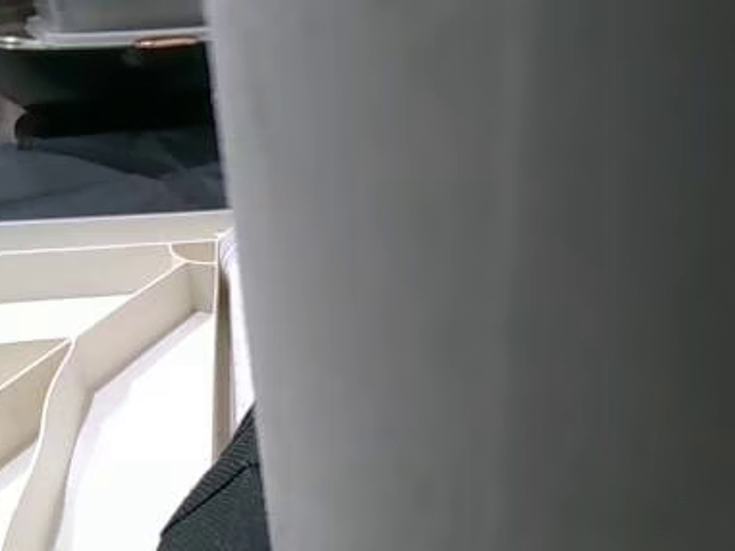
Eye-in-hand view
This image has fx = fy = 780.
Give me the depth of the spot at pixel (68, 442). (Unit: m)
0.349 m
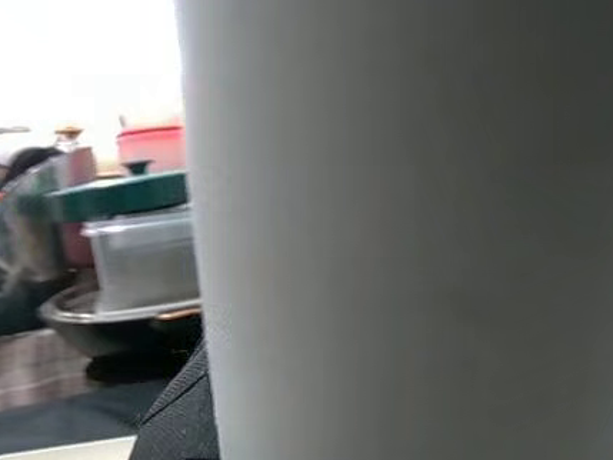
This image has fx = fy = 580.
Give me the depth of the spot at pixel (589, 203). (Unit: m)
0.045 m
